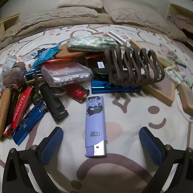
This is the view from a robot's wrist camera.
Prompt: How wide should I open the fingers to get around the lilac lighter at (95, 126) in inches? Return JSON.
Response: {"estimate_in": 0.9}

